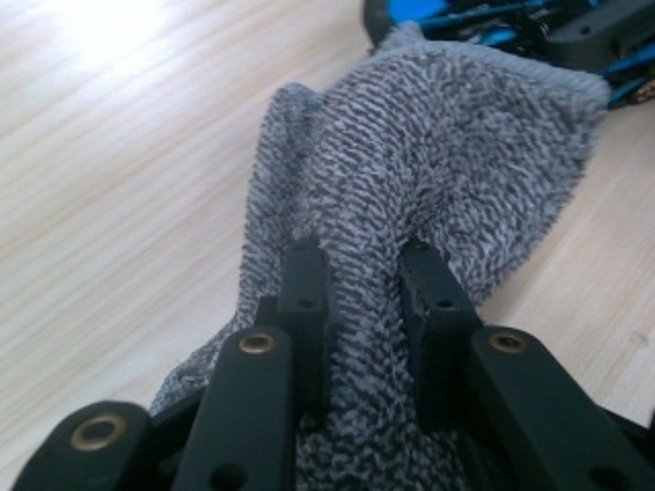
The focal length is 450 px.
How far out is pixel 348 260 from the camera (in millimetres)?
84

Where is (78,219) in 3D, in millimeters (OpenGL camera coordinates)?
(-88, 9, -154)

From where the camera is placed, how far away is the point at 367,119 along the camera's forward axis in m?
0.093

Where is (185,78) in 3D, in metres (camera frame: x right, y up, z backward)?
(-0.060, 0.071, -0.186)

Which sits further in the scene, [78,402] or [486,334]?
[78,402]

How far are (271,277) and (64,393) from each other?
0.271 feet

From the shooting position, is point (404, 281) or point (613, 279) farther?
point (613, 279)

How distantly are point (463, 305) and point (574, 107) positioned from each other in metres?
0.051

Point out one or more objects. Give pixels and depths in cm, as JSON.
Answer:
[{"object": "grey knitted cloth", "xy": [434, 154], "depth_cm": 9.4}]

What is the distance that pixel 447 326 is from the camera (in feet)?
0.233

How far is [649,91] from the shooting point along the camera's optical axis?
0.624 feet

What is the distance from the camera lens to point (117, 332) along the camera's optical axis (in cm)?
13.9

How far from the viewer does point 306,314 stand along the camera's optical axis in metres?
0.069

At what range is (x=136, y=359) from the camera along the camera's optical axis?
0.447ft

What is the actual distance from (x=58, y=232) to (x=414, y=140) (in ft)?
0.419

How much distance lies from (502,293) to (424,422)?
0.094 m

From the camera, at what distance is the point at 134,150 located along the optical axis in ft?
0.553

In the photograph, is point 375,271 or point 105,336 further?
point 105,336
